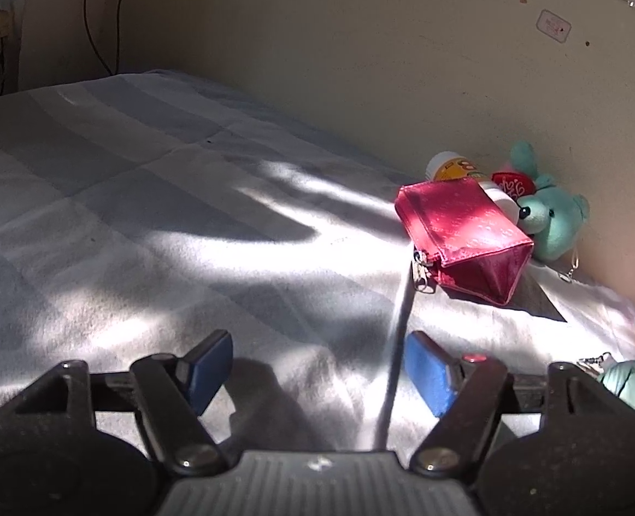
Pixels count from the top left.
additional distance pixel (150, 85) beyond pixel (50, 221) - 20.3 centimetres.
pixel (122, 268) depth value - 18.2 centimetres.
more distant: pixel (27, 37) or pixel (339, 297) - Pixel (27, 37).
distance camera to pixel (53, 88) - 30.9 centimetres.
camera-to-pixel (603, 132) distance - 33.0 centimetres.
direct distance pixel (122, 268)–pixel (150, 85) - 29.8 centimetres.
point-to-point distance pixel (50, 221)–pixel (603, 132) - 47.6 centimetres.
